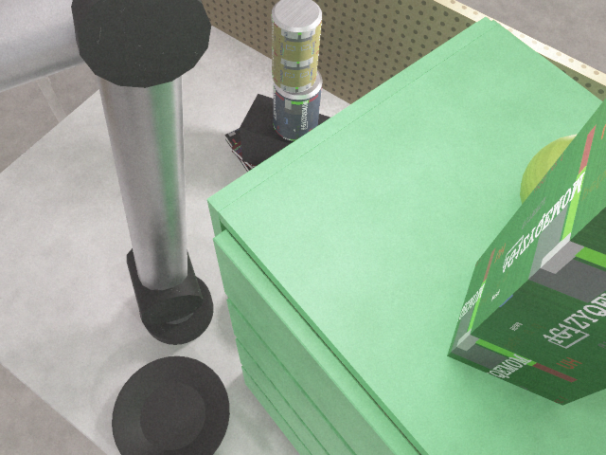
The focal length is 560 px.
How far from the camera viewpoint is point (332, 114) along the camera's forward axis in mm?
1101

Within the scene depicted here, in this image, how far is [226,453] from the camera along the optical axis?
2.643 feet

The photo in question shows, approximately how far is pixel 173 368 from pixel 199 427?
0.315 ft

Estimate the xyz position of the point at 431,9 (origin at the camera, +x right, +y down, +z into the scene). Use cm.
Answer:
(19.2, -32.5, 83.3)

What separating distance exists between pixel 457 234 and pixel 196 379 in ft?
1.874

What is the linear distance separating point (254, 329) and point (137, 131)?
7.82 inches

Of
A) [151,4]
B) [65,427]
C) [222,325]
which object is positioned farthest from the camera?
[65,427]

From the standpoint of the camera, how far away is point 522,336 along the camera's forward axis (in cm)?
28.5

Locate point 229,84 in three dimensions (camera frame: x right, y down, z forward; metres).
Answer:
(-0.148, -0.288, 1.124)

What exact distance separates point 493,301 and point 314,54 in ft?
1.830

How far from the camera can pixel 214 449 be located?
79.0cm

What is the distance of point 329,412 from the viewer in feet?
1.416

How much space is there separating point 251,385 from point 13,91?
1654 mm

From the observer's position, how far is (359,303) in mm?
366

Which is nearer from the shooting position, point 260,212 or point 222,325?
point 260,212

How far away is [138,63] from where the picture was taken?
374 millimetres

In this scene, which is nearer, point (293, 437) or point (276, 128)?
point (293, 437)

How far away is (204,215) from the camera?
0.984m

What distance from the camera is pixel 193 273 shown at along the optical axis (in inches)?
30.76

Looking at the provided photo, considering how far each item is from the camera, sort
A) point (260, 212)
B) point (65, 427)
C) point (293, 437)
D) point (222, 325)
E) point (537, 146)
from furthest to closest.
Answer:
1. point (65, 427)
2. point (222, 325)
3. point (293, 437)
4. point (537, 146)
5. point (260, 212)

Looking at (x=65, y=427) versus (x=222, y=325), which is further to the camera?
(x=65, y=427)

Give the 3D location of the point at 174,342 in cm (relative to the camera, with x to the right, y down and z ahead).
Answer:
(-19.8, 17.8, 86.0)
